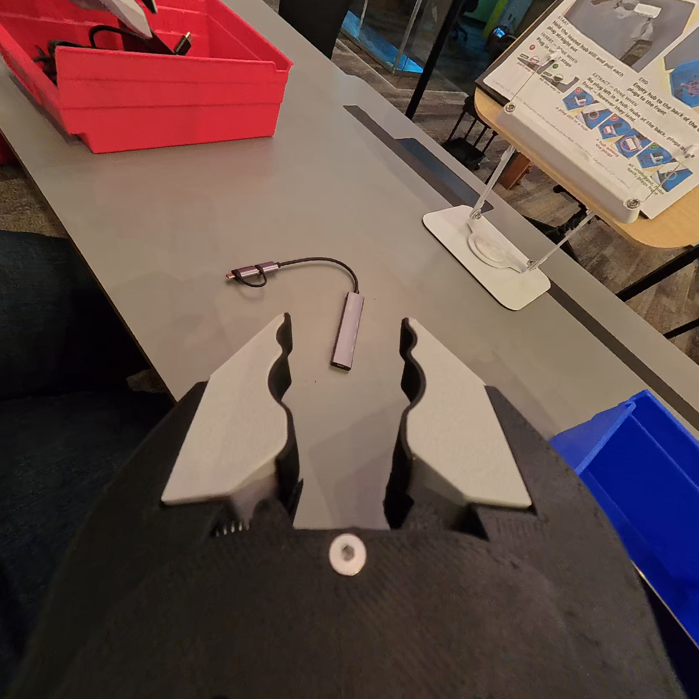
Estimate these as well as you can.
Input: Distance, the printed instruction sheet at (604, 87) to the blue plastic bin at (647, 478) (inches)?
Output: 18.0 inches
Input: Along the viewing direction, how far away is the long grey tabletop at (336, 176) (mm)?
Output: 507 millimeters
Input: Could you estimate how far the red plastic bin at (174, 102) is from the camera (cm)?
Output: 36.2 centimeters
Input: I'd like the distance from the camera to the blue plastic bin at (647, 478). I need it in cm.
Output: 31.0 centimeters
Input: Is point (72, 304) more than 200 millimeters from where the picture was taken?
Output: yes
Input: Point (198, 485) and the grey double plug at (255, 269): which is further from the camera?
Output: the grey double plug at (255, 269)
